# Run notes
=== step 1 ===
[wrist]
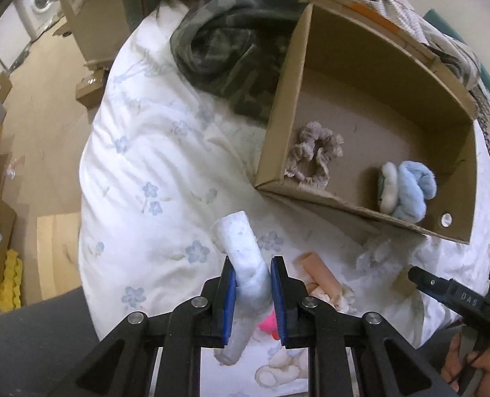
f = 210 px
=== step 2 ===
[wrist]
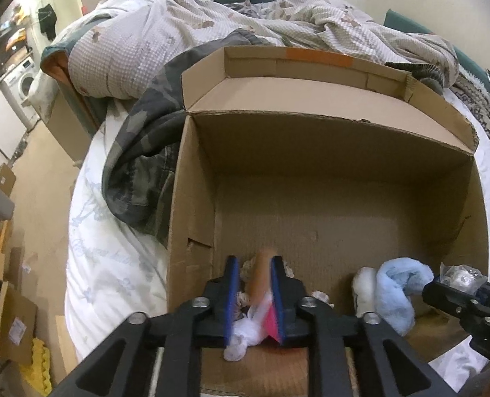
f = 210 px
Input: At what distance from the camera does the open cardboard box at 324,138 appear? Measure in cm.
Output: 14.9 cm
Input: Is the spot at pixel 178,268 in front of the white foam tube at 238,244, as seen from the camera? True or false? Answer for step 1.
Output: False
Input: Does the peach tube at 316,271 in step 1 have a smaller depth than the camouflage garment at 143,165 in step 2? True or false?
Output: True
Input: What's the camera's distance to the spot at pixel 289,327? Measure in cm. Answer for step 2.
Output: 6.5 cm
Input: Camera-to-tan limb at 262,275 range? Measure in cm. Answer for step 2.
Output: 17.6 cm
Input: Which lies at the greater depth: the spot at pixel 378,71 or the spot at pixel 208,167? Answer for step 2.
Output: The spot at pixel 378,71
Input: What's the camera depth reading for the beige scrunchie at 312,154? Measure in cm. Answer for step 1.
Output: 21.1 cm
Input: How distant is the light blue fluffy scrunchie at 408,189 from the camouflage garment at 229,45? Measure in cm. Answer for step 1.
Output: 26.7 cm
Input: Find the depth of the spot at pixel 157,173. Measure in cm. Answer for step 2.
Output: 20.7 cm
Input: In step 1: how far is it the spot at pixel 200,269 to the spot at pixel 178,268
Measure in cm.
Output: 2.1 cm
